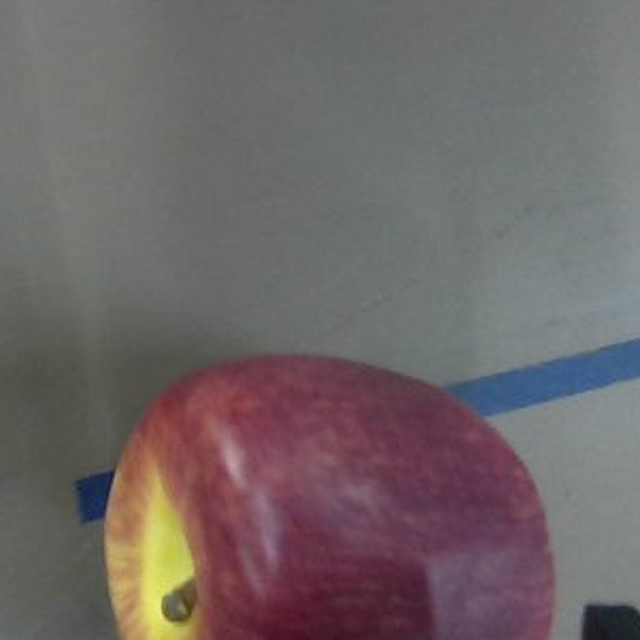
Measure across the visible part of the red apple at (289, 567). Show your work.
True span ≈ 8.2 cm
Edges: (113, 605), (543, 513)
Span in the image = √((543 − 113)² + (605 − 513)²) = 440 px
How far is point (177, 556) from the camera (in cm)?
16.9
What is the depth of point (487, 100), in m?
0.23
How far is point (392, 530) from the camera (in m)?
0.16
